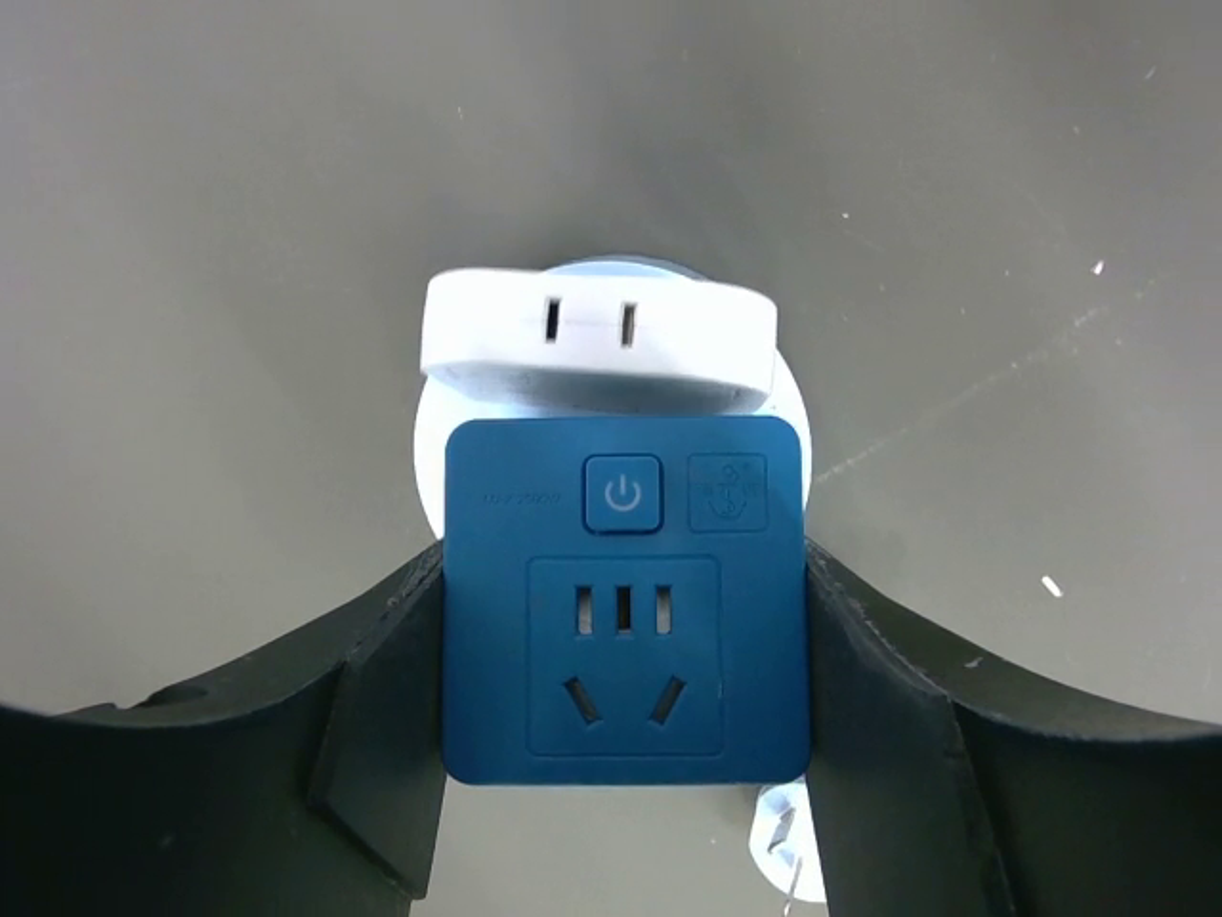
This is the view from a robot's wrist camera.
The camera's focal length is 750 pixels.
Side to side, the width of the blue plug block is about 5.7 cm.
